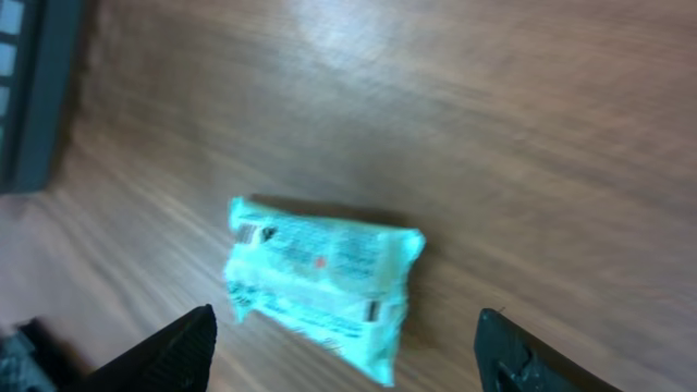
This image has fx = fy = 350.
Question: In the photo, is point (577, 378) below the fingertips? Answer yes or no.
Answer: yes

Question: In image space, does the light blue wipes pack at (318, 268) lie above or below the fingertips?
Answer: above

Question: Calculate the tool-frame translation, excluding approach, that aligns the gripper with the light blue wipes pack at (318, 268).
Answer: left: 0.014 m and down: 0.041 m

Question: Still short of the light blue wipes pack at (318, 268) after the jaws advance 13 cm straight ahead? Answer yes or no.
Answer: no

